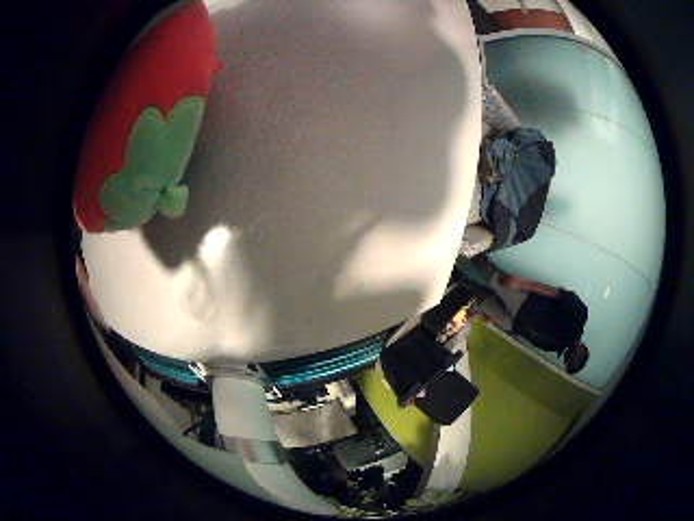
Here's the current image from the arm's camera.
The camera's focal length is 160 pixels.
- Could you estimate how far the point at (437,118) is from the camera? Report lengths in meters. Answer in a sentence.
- From the viewpoint of this photo, the point at (437,118) is 0.142 meters away.
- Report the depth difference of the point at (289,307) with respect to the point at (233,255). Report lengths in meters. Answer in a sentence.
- Along the optical axis, the point at (289,307) lies beyond the point at (233,255) by 0.033 meters.
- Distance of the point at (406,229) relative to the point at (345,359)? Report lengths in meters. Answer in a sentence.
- The straight-line distance between the point at (345,359) and the point at (406,229) is 0.295 meters.
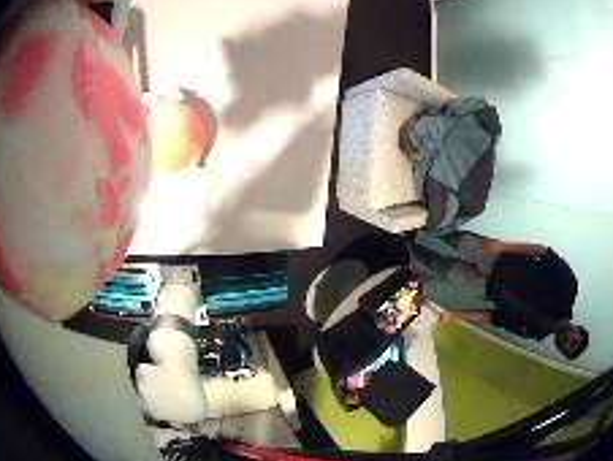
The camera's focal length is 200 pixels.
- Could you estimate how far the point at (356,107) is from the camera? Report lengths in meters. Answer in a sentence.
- From the viewpoint of this photo, the point at (356,107) is 0.989 meters away.
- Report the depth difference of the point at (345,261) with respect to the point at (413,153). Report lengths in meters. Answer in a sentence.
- Along the optical axis, the point at (345,261) lies beyond the point at (413,153) by 0.713 meters.
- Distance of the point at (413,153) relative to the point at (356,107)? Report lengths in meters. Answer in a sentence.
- The straight-line distance between the point at (356,107) and the point at (413,153) is 0.426 meters.
